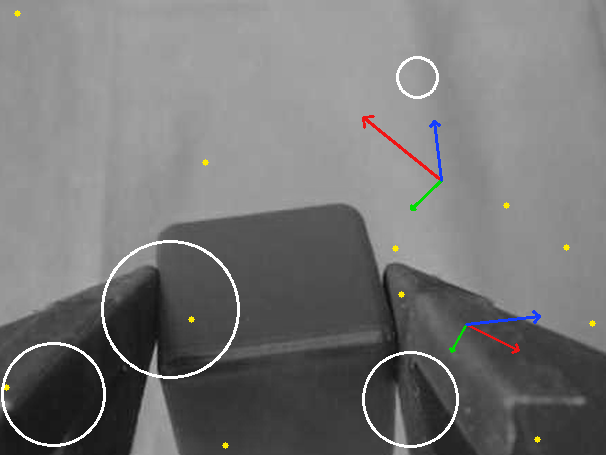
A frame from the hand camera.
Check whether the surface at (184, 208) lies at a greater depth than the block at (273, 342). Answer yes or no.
Yes.

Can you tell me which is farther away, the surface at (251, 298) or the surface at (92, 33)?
The surface at (92, 33).

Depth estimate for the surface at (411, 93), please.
42.1 cm.

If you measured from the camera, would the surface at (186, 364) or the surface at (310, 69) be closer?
The surface at (186, 364).

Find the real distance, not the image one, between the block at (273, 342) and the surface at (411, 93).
29.8 cm.

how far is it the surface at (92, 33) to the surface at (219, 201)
10.4 cm.

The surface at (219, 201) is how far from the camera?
39.9 cm.

